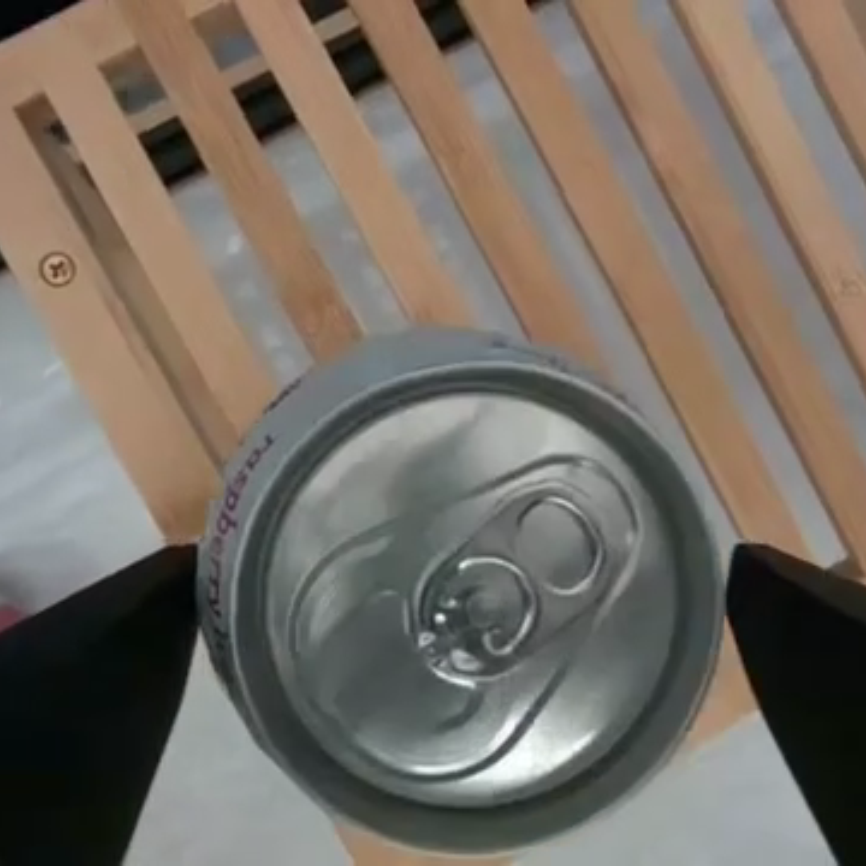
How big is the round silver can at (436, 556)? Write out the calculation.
True span ≈ 6.0 cm
Opposite edges: (316, 369), (601, 812)
Apparent span = √((601 − 316)² + (812 − 369)²) = 527 px
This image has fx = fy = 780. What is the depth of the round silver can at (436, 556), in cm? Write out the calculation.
Depth = focal length × true span ÷ apparent span = 780 × 6.0 ÷ 527 = 8.9 cm
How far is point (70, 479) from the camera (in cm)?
36.1
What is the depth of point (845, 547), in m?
0.221
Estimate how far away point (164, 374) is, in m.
0.209
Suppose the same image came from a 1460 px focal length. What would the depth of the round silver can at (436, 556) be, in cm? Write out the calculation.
Depth = focal length × true span ÷ apparent span = 1460 × 6.0 ÷ 527 = 16.6 cm
